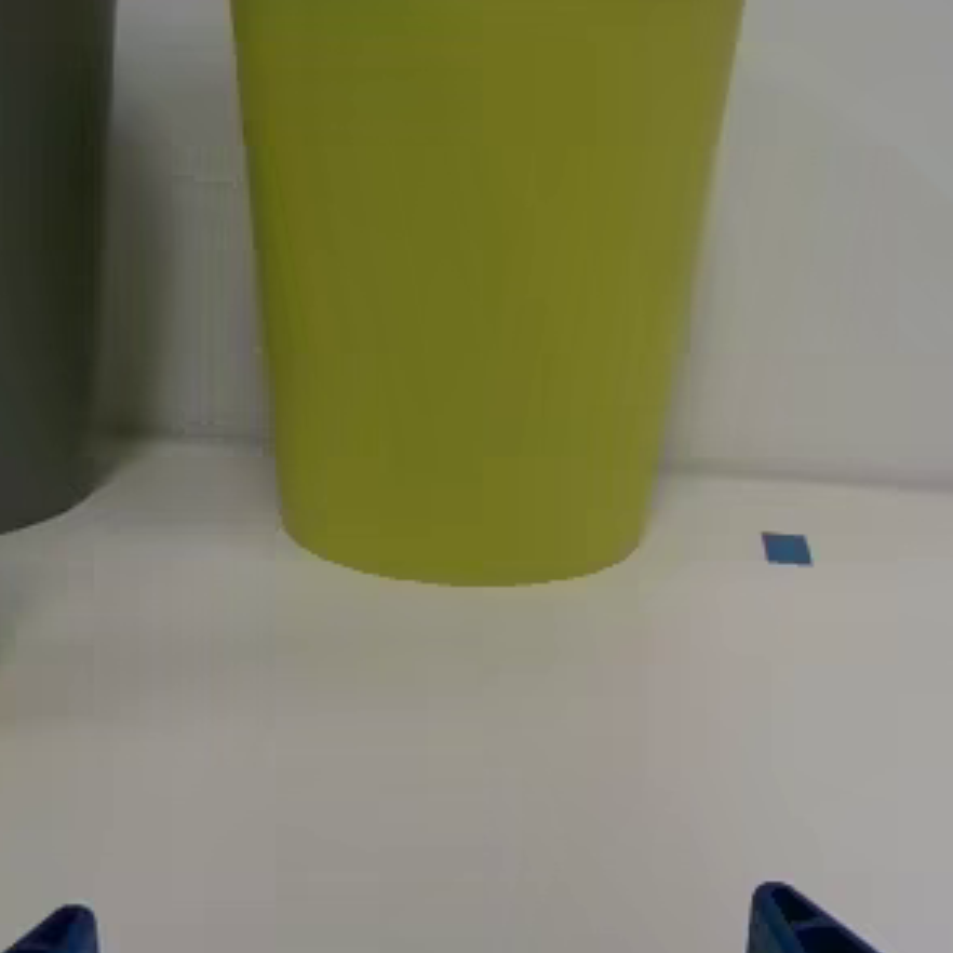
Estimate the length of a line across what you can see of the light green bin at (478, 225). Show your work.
True span ≈ 16.5 cm
Edges: (257, 254), (692, 254)
Span in pixels = 692 − 257 = 435 px
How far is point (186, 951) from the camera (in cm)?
28.2
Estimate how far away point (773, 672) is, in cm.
42.5
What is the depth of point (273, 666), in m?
0.418
